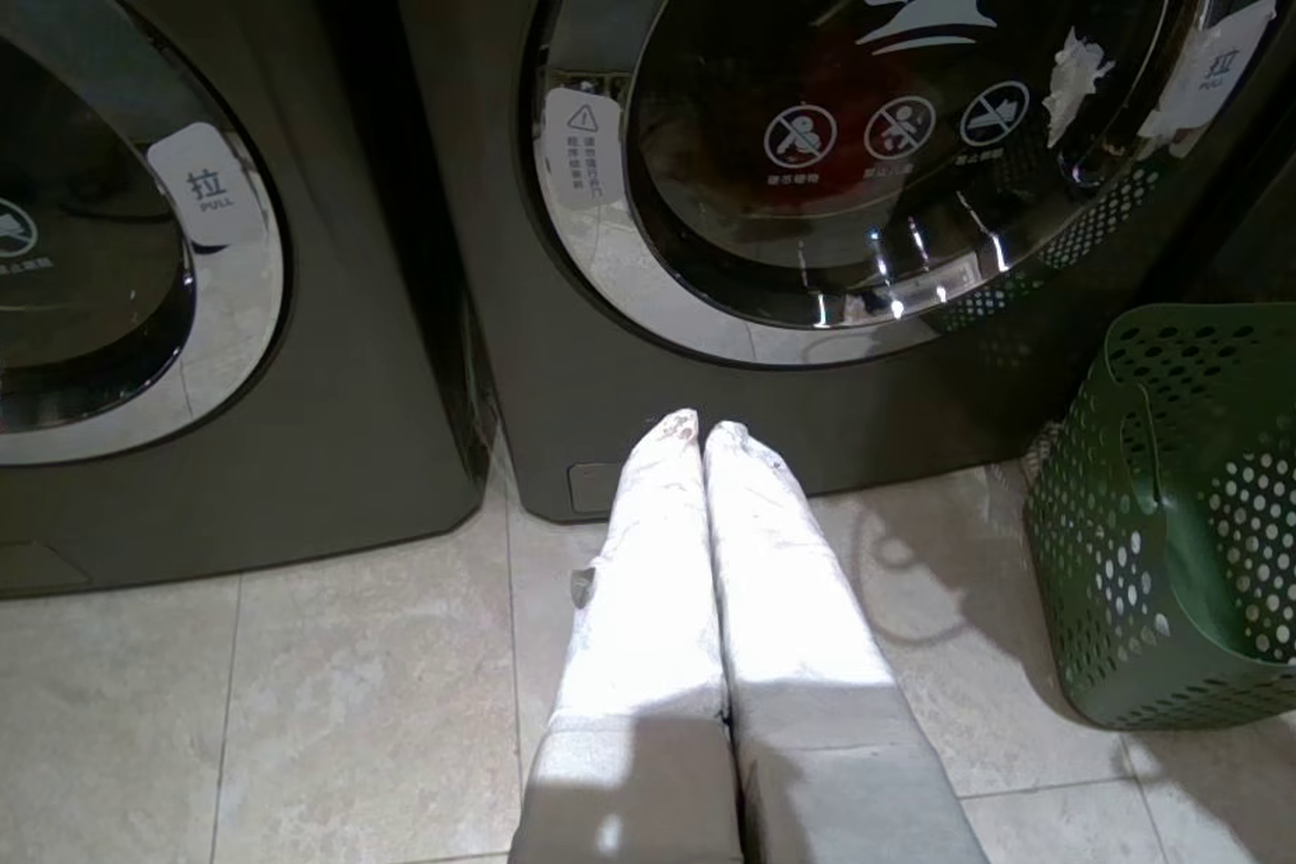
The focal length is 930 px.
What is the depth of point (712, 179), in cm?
70.3
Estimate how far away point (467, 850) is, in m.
0.97
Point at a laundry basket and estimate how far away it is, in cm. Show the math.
Location: (1260, 518)
Endpoints: (1264, 303), (1270, 716)
Span in pixels = √((1270 − 1264)² + (716 − 303)²) = 413 px
Real span ≈ 40.1 cm
Distance from the camera = focal length × real span / span in pixels = 930 × 40.1 / 413 = 90.3 cm
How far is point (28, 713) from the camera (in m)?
1.07
